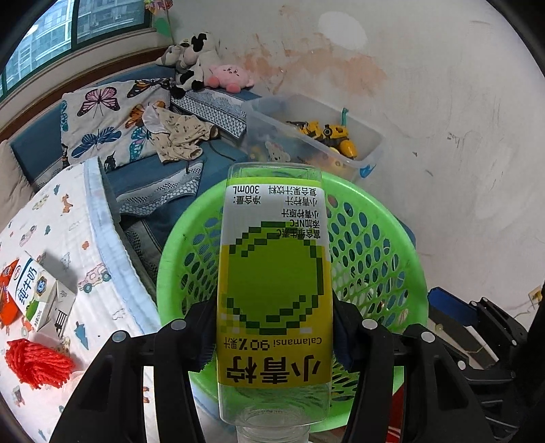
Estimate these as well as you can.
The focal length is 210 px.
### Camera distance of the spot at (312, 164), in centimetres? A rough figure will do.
Approximately 57 centimetres.

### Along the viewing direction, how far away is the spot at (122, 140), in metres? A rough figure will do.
Approximately 0.67 metres.

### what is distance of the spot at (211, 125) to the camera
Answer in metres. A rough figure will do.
Approximately 0.80 metres.

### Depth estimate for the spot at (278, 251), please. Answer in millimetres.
Approximately 95 millimetres.

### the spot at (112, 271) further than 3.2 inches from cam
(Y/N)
Y.

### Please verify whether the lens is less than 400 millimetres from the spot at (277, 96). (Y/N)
N.

